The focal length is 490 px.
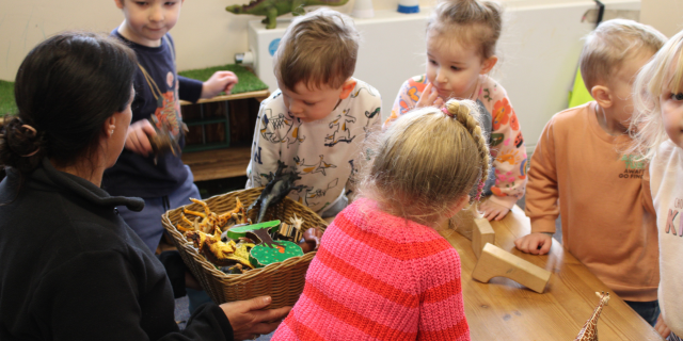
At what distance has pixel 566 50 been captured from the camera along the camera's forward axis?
288 centimetres

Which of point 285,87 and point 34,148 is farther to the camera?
point 285,87

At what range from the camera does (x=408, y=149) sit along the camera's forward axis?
2.45ft

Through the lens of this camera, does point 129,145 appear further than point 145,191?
No

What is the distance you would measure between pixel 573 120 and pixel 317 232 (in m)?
0.72

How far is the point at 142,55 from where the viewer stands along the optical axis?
4.81ft

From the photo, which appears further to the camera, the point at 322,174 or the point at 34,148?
the point at 322,174

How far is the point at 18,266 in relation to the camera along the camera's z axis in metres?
0.75

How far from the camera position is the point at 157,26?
1437mm

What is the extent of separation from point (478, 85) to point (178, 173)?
983 millimetres

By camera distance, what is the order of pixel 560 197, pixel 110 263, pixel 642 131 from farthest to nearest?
pixel 560 197 → pixel 642 131 → pixel 110 263

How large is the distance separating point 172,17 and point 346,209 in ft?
3.13

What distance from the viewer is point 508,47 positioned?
9.20 ft

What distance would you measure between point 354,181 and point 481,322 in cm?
60

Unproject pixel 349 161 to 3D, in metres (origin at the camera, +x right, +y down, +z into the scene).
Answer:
(0.02, -0.03, 1.41)

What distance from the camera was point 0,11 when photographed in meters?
2.13

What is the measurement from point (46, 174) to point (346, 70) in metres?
0.71

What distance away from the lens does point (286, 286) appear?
1.03 meters

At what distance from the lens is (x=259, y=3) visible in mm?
2367

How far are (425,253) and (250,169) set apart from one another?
86 centimetres

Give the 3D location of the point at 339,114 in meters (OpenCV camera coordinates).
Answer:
(0.00, -0.16, 1.35)

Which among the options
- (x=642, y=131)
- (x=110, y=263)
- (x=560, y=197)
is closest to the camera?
(x=110, y=263)

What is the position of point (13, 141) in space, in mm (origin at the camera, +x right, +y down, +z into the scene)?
(-508, -45, 757)
